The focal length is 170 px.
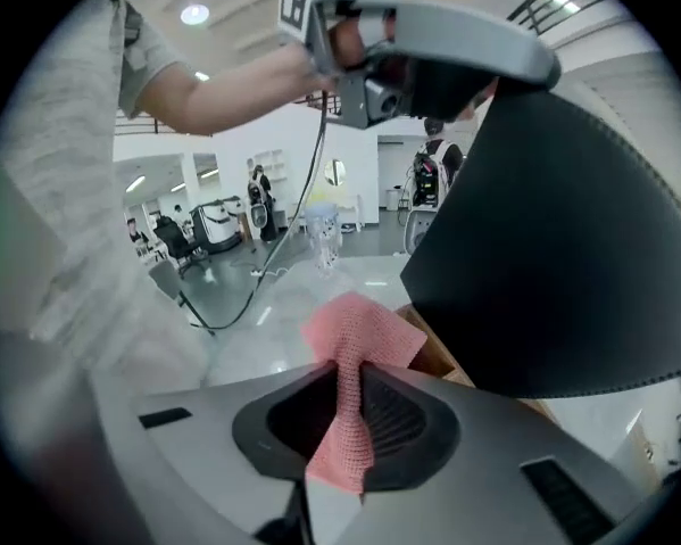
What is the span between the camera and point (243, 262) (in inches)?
103.81

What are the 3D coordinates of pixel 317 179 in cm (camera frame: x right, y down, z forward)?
(-50.1, -201.1, 345.1)

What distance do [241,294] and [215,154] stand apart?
3.892 m

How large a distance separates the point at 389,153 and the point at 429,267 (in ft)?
19.220

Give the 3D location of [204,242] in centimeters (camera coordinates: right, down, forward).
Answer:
(-279.8, -61.8, 300.8)

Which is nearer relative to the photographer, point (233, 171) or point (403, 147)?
point (233, 171)

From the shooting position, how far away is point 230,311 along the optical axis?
5.433 feet

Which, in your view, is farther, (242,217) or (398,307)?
(242,217)

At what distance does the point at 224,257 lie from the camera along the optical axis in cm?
288.1

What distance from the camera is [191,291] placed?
199.5cm

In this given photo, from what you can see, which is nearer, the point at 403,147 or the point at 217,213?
the point at 217,213

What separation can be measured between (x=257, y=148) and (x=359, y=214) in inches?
108.01

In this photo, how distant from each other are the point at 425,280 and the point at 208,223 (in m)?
4.012

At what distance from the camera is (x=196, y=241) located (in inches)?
110.54

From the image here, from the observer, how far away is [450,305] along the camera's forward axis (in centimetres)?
13.9

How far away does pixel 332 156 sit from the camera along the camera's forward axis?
3228 mm

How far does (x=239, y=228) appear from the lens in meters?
3.554

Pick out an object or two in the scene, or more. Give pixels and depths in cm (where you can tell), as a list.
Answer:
- pink cloth (359, 332)
- brown wooden box (438, 352): 14.1 cm
